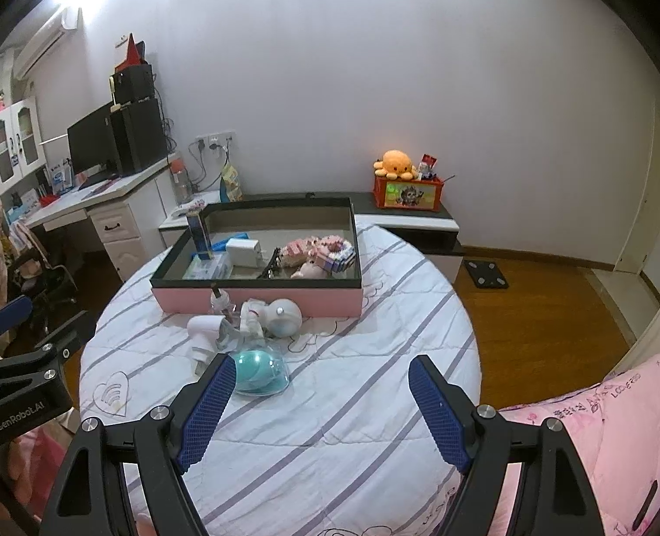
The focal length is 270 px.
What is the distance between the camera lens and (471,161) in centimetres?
129.5

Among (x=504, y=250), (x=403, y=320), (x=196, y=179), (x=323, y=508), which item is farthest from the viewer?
(x=504, y=250)

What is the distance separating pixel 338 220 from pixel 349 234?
50 mm

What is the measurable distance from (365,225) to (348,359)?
29.2 cm

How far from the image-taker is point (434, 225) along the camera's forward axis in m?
1.159

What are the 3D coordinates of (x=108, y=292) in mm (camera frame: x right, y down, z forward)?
(-1534, 134, 1398)

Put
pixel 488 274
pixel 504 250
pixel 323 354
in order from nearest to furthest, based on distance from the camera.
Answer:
1. pixel 323 354
2. pixel 488 274
3. pixel 504 250

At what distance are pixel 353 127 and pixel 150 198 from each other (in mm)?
1063

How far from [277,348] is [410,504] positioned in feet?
0.686

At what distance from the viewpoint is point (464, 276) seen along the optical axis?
1486 millimetres

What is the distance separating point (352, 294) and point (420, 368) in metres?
0.208

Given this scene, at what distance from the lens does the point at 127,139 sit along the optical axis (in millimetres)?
899

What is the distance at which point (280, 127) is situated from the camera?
1235mm

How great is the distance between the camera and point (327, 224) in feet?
1.637

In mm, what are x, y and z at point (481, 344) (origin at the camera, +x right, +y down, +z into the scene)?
(718, 347, 1091)

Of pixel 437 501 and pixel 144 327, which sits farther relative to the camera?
pixel 144 327

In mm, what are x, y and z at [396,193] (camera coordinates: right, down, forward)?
(320, -360, 1228)

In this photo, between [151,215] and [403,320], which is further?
[151,215]

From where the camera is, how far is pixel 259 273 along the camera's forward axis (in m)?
0.390

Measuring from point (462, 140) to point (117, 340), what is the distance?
1.613 meters

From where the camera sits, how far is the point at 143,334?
0.962ft

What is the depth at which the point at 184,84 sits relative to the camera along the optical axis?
1031mm

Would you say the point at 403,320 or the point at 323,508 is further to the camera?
the point at 403,320
